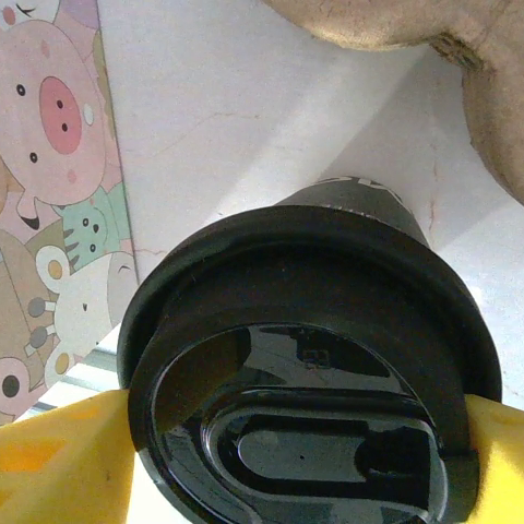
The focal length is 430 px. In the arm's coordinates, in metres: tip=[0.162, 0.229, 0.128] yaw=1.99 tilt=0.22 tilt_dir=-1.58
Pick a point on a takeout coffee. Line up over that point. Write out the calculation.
Takeout coffee: pixel (307, 372)
Where the gripper would land: (295, 415)
Gap right in the image ≈ 0.004 m
Gap up in the image ≈ 0.018 m
Image right, in the arm's axes = (cos(yaw), sin(yaw)) = (cos(1.99), sin(1.99)) = (-0.407, 0.913)
Image up, in the arm's axes = (-sin(yaw), cos(yaw)) = (-0.913, -0.407)
Move = gap right × image right + gap up × image up = 0.004 × (-0.407, 0.913) + 0.018 × (-0.913, -0.407) = (-0.018, -0.004) m
New position = tip + move = (0.162, 0.229) + (-0.018, -0.004) = (0.144, 0.225) m
Distance to move = √((-0.018)² + (-0.004)²) = 0.018 m
Lined up to begin with (within 0.02 m)? 0.018 < 0.02, so yes
